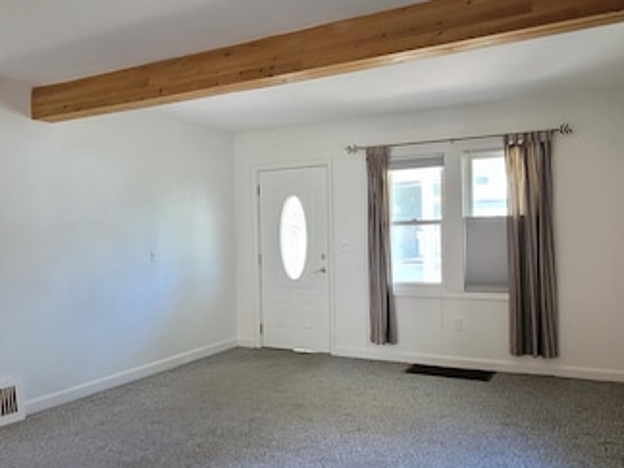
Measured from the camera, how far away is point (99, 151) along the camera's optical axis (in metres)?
4.69

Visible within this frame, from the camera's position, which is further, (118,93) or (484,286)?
(484,286)

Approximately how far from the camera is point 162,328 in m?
5.22

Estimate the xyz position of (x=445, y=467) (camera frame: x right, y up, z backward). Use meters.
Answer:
(0.74, -1.28, -2.79)

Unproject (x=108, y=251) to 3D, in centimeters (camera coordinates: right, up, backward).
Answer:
(-169, -15, -476)

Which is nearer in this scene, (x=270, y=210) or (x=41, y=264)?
(x=41, y=264)

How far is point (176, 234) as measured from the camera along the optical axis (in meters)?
5.38

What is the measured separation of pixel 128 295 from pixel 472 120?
11.3 ft

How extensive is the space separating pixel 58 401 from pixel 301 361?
2037 mm

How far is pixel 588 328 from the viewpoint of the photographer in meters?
4.12

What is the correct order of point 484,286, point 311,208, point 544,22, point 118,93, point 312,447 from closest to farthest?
1. point 544,22
2. point 312,447
3. point 118,93
4. point 484,286
5. point 311,208

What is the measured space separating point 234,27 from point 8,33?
1.23m

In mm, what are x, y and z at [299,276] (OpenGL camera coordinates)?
(-101, -456, -5677)

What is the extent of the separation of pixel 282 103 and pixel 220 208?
1727 millimetres

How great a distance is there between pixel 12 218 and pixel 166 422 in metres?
1.86

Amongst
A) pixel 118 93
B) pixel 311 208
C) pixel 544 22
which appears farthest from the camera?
pixel 311 208

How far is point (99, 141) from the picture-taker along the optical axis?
4693 millimetres

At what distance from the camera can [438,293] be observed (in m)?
4.82

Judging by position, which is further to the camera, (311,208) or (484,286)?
(311,208)

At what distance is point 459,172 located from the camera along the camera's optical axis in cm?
466

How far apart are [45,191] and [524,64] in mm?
3686

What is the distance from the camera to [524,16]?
7.25 feet

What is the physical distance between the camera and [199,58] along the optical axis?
11.0 feet
